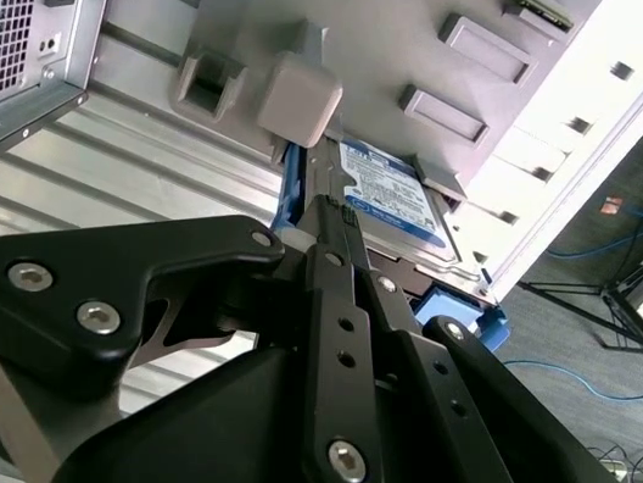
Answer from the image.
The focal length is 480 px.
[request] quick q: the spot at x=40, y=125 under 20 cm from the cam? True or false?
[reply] false
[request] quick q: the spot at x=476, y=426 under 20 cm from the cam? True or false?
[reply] true
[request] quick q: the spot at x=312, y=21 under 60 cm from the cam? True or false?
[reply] true
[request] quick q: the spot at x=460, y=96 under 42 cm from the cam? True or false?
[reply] true
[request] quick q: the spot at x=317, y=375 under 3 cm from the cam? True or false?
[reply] false
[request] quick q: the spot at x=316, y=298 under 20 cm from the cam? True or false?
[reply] true
